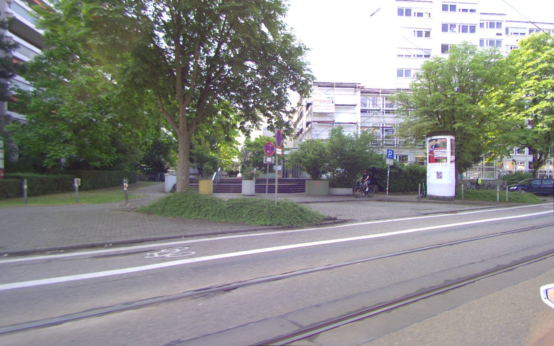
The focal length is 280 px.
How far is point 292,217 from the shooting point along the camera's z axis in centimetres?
977

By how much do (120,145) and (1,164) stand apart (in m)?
6.19

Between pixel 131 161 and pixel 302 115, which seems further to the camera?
pixel 131 161

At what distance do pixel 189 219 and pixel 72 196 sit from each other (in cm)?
916

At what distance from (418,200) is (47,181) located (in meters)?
20.5

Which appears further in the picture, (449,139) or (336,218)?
(449,139)

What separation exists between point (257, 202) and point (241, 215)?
2.64 ft

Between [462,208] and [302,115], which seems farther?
[462,208]

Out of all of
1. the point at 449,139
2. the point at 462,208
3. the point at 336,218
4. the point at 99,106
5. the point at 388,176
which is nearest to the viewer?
the point at 336,218

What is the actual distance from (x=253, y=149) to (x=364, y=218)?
775 inches

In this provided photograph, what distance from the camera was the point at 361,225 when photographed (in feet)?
30.2

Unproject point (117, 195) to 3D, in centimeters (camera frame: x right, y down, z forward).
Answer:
(-863, 105, 1522)

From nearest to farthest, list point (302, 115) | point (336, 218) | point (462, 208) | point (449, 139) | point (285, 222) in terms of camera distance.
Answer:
1. point (285, 222)
2. point (336, 218)
3. point (302, 115)
4. point (462, 208)
5. point (449, 139)

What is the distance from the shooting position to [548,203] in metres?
17.0

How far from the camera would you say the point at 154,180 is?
28.0 meters

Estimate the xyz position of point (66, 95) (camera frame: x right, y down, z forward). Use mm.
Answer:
(-14252, -5129, 19020)

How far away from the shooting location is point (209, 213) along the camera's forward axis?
10.1m

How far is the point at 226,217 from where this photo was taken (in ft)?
31.4

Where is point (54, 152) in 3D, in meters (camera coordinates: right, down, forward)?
(-13.99, -1.32, 17.71)

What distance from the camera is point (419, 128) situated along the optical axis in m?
20.3

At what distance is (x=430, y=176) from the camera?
2508 centimetres

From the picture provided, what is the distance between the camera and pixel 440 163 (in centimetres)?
1857

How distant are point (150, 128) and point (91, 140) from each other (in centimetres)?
366
